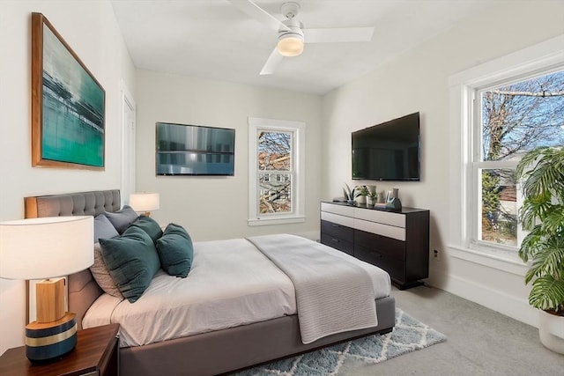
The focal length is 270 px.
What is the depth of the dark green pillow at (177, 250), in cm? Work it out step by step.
Edge pixels: (174, 223), (174, 276)
Physical size ≈ 35.7 cm
Size in the image = 276 - 223 = 53 px
Distance from the camera = focal length × physical size / size in the image = 270 × 35.7 / 53 = 181.9 cm
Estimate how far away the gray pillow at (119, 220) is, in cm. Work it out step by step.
Edge pixels: (104, 212), (121, 233)
Physical size ≈ 21.7 cm
Size in the image = √((121 - 104)² + (233 - 212)²) = 27 px
Distance from the camera = focal length × physical size / size in the image = 270 × 21.7 / 27 = 217.0 cm
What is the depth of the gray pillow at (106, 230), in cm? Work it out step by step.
Edge pixels: (98, 215), (98, 242)
Physical size ≈ 17.7 cm
Size in the image = 242 - 215 = 27 px
Distance from the camera = focal length × physical size / size in the image = 270 × 17.7 / 27 = 177.0 cm
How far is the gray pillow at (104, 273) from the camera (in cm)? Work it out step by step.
Edge pixels: (95, 243), (119, 299)
Physical size ≈ 33.9 cm
Size in the image = √((119 - 95)² + (299 - 243)²) = 61 px
Distance from the camera = focal length × physical size / size in the image = 270 × 33.9 / 61 = 150.0 cm
